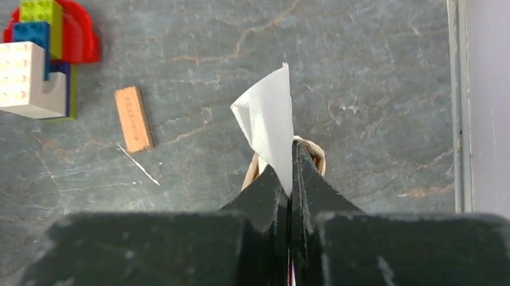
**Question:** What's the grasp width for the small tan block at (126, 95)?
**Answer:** 2.8 cm

